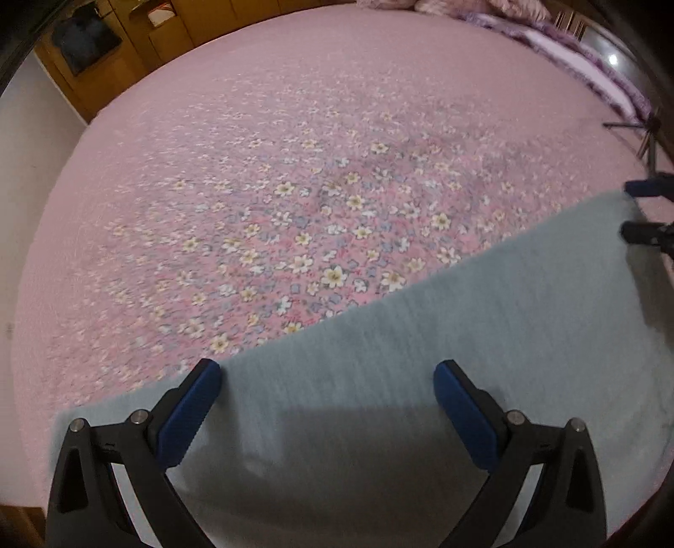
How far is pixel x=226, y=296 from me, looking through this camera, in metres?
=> 0.133 metres
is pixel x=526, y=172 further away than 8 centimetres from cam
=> yes
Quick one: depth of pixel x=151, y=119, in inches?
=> 10.8 inches
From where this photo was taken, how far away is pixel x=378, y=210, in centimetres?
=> 14.1 centimetres
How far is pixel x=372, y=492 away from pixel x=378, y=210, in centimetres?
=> 14.4 centimetres
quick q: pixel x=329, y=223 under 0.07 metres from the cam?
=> no
